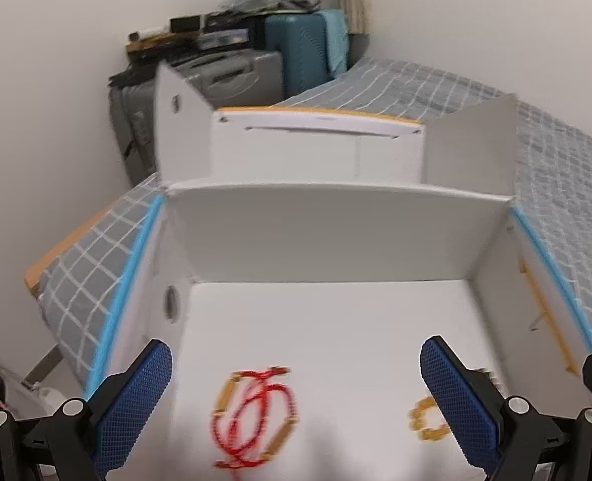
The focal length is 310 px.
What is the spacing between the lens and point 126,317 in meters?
0.164

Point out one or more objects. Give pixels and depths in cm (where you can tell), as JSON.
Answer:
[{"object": "red cord bracelet", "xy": [255, 419]}, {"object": "open white box", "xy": [338, 215], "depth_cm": 26.8}, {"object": "yellow bead bracelet", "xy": [420, 424]}]

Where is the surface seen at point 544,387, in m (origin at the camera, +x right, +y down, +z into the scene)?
(0.222, 0.125, 0.184)

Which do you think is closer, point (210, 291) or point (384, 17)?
point (210, 291)

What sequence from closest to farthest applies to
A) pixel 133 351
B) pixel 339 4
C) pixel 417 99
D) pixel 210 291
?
pixel 133 351
pixel 210 291
pixel 417 99
pixel 339 4

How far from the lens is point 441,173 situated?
419mm

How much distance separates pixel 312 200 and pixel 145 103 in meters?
0.531

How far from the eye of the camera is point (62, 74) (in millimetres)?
514

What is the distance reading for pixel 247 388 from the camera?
9.40 inches

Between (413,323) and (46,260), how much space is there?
559mm

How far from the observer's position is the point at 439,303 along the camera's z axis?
1.018 ft

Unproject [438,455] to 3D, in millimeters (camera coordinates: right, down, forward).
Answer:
(120, 177, 193)

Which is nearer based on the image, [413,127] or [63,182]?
[413,127]

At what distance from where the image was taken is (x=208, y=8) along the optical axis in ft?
2.499

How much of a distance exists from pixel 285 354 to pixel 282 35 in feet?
2.911

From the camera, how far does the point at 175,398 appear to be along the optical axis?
228mm

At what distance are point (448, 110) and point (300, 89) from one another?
1.523 ft

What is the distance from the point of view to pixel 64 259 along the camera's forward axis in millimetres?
353
